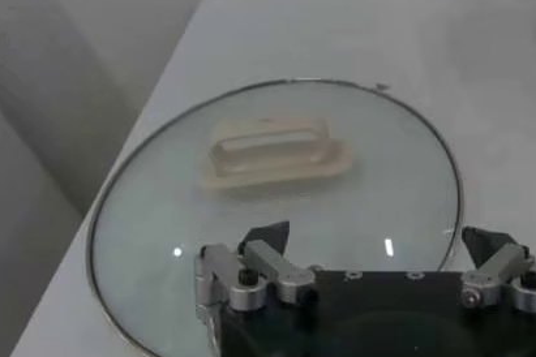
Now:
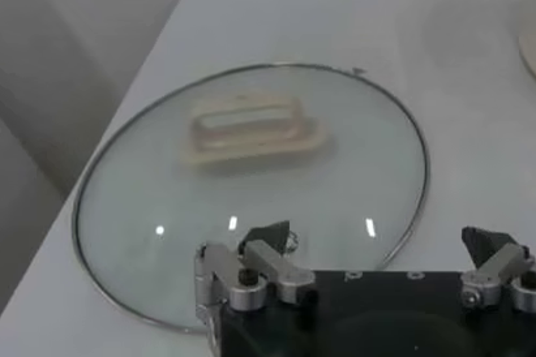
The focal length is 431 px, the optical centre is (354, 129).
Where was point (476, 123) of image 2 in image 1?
[509, 144]
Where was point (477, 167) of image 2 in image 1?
[513, 192]
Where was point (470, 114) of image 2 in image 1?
[501, 134]
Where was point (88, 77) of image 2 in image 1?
[104, 89]
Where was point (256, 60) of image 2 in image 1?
[276, 75]
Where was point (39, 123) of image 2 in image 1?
[56, 134]
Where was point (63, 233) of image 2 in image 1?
[78, 260]
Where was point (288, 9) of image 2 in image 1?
[308, 22]
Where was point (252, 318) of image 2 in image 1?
on the gripper
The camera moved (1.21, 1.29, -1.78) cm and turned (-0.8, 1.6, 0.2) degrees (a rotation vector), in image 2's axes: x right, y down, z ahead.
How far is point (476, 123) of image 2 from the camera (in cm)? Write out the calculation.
Match in image 1: (509, 144)
Lens distortion: small
With the camera's turn undone = (509, 144) rotated by (0.8, -1.6, -0.2) degrees = (496, 137)
Parallax in x = 496 − 476 = 20 px
Pixels from centre = 496 − 354 = 142 px
Depth = (focal length × move right − pixels from centre × move ahead) / parallax = (431 × 1.21 − 142 × (-1.78)) / 20 = (521.51 − (-252.76)) / 20 = 774.27 / 20 = 38.7 cm
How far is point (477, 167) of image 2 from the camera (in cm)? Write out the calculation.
Match in image 1: (513, 192)
Lens distortion: small
With the camera's turn undone = (513, 192) rotated by (0.8, -1.6, -0.2) degrees = (499, 185)
Parallax in x = 499 − 477 = 22 px
Pixels from centre = 499 − 354 = 145 px
Depth = (focal length × move right − pixels from centre × move ahead) / parallax = (431 × 1.21 − 145 × (-1.78)) / 22 = (521.51 − (-258.1)) / 22 = 779.61 / 22 = 35.4 cm
